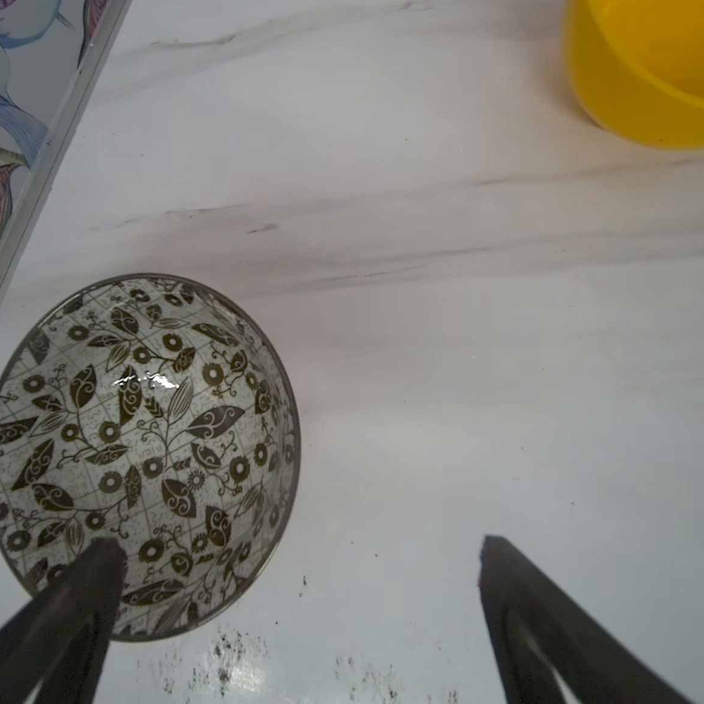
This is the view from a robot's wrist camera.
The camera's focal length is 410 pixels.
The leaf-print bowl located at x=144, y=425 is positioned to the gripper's left.
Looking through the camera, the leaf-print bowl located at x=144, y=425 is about 0.192 m away.
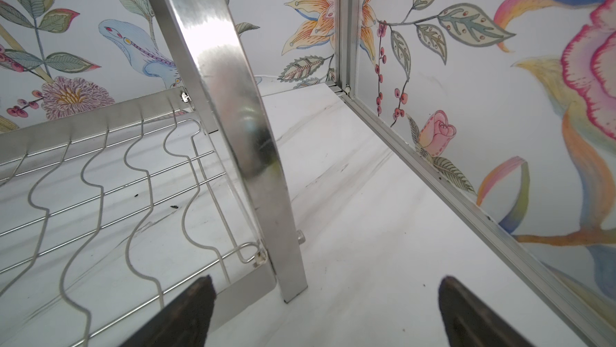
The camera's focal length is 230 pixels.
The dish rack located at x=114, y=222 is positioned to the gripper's left.
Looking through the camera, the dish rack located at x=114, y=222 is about 0.233 m away.
